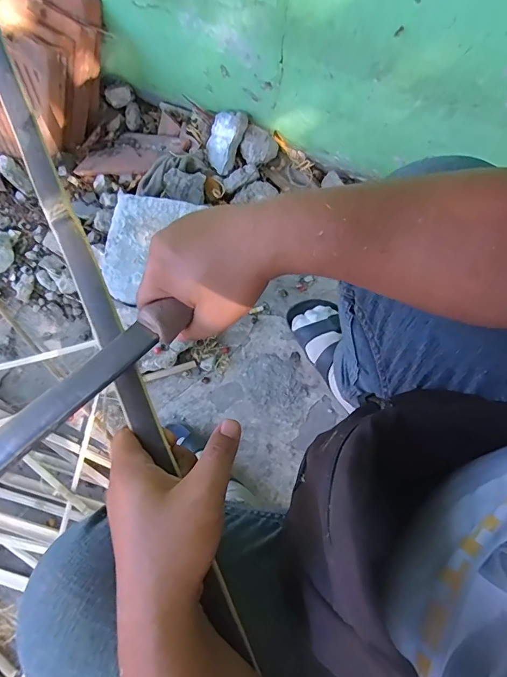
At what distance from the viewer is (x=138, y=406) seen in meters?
0.305

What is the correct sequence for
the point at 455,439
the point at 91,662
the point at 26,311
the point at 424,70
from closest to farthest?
the point at 91,662 < the point at 455,439 < the point at 424,70 < the point at 26,311

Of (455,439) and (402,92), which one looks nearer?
(455,439)

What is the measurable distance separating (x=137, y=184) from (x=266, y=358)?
430 mm

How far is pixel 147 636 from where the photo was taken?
0.735 feet

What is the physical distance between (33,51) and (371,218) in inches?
28.84

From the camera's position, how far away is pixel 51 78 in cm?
71.6

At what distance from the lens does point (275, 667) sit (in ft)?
0.915

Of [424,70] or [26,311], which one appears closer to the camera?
[424,70]

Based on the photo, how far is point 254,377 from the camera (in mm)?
761

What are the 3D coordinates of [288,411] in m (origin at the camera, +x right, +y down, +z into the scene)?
(0.063, 0.131, 0.738)

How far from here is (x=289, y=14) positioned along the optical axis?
0.550 m

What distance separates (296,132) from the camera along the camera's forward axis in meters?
0.758

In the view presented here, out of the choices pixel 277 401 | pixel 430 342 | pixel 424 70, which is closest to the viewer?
pixel 430 342

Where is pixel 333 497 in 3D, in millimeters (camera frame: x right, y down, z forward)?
(47, 93, 239)

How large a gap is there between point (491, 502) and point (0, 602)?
0.808m

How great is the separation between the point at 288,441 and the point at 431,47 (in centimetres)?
60.7

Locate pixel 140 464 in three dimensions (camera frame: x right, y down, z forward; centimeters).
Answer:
(-7.6, 8.5, 27.5)

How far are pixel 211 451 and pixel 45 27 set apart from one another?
0.782 meters

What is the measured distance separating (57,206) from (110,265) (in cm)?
42.3

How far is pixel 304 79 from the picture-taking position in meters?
0.635

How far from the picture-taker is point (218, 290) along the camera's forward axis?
0.962 feet

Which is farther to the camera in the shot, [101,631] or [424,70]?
[424,70]
